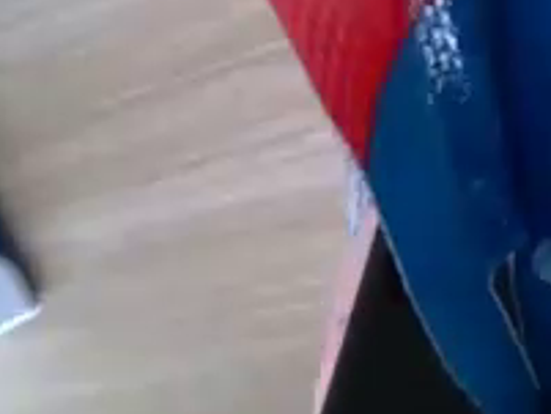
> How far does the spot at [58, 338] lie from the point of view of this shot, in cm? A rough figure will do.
42 cm
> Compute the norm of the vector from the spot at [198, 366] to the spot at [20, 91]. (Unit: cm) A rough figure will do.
13 cm
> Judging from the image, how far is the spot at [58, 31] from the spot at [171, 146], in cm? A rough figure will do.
6 cm
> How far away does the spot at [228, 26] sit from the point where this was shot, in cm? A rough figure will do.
29 cm
